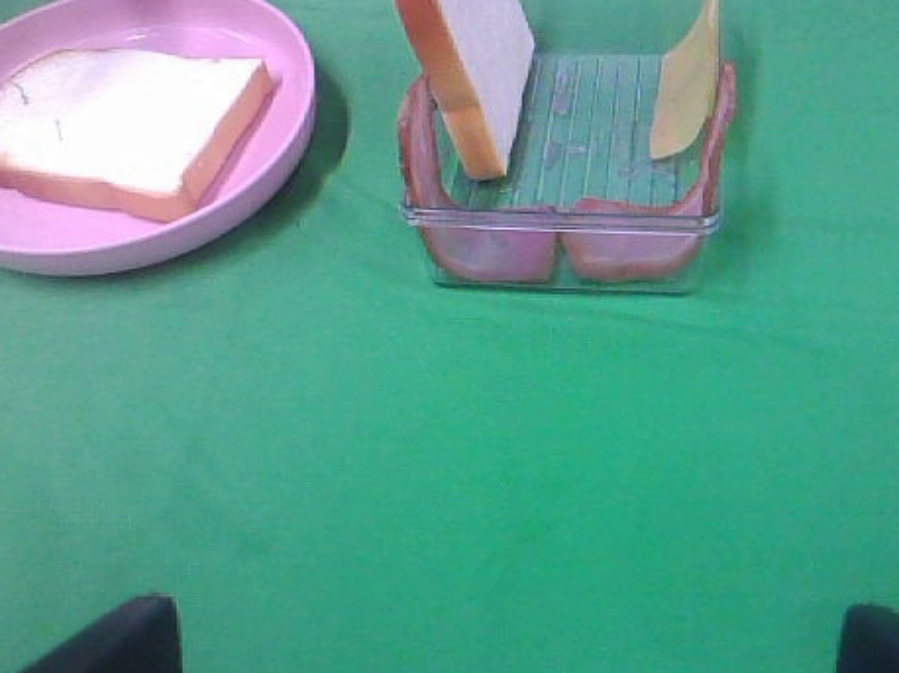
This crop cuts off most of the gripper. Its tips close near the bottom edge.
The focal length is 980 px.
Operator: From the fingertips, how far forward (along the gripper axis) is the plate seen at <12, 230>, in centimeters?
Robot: About 37.9 cm, forward only.
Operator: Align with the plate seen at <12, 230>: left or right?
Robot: Pretty sure it's left.
